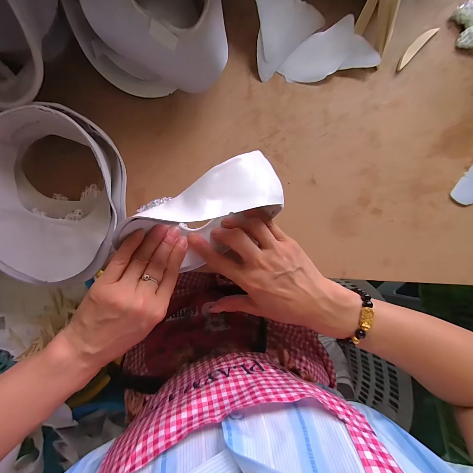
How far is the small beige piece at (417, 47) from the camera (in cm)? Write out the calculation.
Edges: (437, 27), (396, 71)
Actual size ≈ 7.5 cm
Apparent size = √((437 - 396)² + (71 - 27)²) = 60 px
Focal length ≈ 240 px
Depth = focal length × actual size / apparent size = 240 × 7.5 / 60 = 30.0 cm
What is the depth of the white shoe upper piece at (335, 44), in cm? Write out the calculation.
Edges: (287, 81), (363, 38)
Actual size ≈ 10.5 cm
Apparent size = √((363 - 287)² + (81 - 38)²) = 87 px
Depth = focal length × actual size / apparent size = 240 × 10.5 / 87 = 29.0 cm
